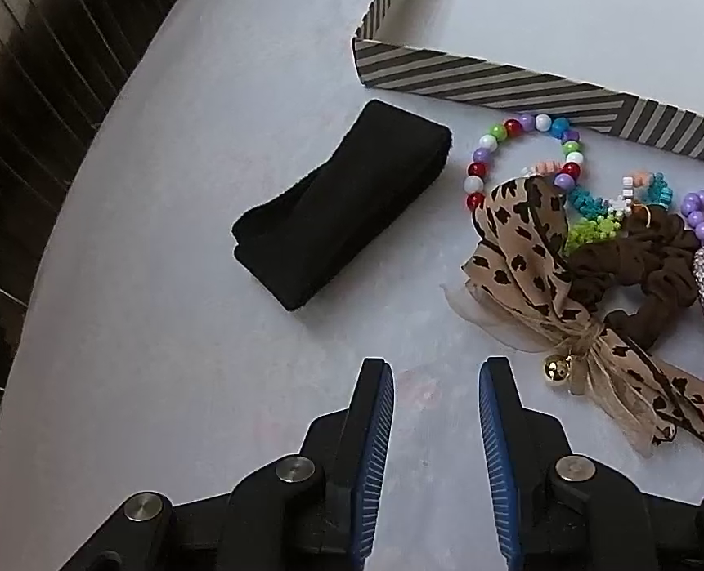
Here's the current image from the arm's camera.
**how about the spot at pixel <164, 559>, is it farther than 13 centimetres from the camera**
no

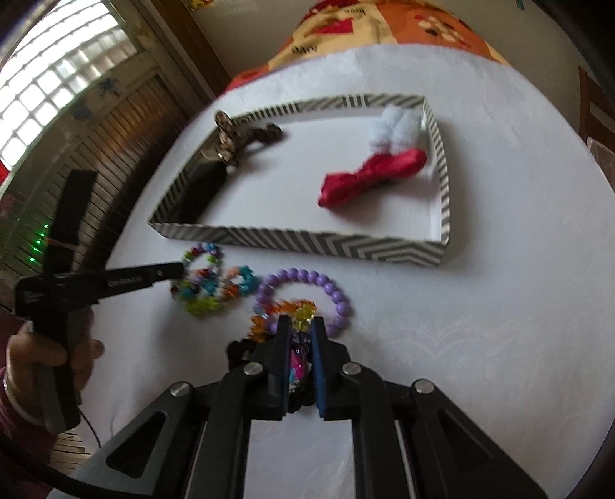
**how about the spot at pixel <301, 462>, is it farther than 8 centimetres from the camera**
yes

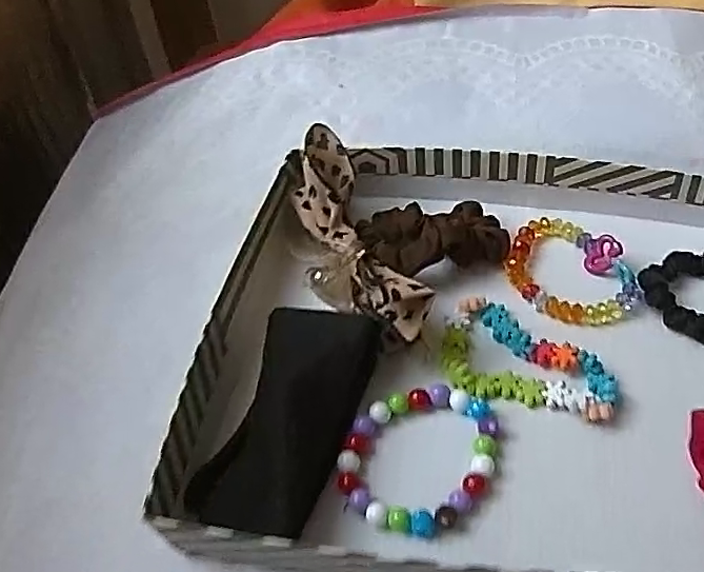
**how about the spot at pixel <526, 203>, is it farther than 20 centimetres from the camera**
yes

